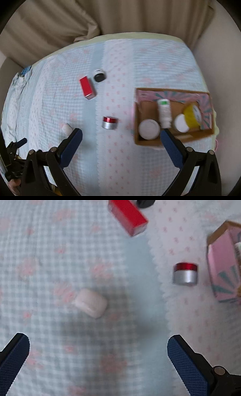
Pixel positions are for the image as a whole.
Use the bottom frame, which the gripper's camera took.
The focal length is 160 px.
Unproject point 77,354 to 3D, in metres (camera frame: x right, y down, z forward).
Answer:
(-0.078, 0.108, 0.290)

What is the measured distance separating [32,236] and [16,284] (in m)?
0.12

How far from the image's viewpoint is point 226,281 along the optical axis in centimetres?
32.6

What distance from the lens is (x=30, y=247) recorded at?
1.036ft

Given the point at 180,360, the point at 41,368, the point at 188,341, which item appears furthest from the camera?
the point at 188,341

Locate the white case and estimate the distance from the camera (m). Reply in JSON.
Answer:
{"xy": [91, 303], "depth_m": 0.309}

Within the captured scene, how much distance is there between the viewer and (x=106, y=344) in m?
0.30

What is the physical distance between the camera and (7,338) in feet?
0.89

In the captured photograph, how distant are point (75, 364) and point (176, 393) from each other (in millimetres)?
224

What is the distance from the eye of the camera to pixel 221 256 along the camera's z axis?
331mm

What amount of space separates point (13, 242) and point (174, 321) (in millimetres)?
402

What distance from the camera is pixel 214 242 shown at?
352 millimetres

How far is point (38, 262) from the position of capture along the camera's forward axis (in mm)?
313

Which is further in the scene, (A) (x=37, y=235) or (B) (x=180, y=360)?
(A) (x=37, y=235)

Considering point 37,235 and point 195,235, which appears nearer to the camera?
point 37,235

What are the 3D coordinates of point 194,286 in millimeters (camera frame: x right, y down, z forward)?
(171, -23, 350)

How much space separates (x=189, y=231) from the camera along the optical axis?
0.38 metres

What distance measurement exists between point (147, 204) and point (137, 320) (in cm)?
28.6
